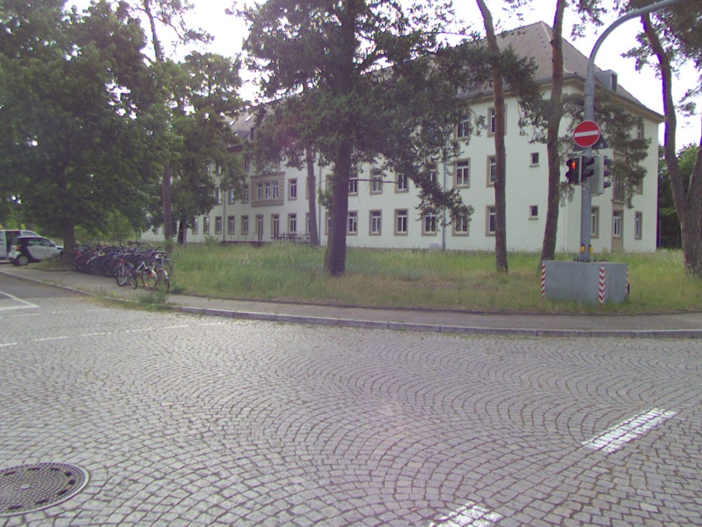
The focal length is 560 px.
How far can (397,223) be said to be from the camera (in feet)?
157

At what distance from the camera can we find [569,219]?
3741 centimetres

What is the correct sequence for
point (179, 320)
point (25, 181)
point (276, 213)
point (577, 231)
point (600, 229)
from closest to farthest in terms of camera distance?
point (179, 320)
point (25, 181)
point (577, 231)
point (600, 229)
point (276, 213)

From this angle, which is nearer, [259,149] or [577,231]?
[259,149]

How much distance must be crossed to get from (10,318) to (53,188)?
14.7 metres

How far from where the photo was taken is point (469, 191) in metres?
42.6

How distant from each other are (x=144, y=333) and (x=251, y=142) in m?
5.60

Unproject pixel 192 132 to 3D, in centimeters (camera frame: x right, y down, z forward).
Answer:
(-1791, -1419, 6165)

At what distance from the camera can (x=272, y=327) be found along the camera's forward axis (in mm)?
9606

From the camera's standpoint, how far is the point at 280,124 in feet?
37.2

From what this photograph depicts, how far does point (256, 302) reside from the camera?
12.6m

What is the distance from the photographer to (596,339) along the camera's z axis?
934 cm

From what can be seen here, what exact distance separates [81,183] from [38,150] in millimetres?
3501

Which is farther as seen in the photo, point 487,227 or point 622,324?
point 487,227

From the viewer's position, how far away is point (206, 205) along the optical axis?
59.6 meters

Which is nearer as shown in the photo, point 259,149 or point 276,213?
point 259,149

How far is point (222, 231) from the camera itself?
67308 millimetres

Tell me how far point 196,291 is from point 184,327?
536 centimetres

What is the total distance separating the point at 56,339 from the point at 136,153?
55.6ft

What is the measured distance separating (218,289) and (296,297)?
2.60 m

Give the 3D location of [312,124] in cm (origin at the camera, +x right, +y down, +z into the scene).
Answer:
(-81, -279, 1151)

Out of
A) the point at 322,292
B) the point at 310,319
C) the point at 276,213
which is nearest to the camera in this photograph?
the point at 310,319

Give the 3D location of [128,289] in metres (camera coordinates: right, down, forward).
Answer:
(-6.33, 0.73, 15.48)
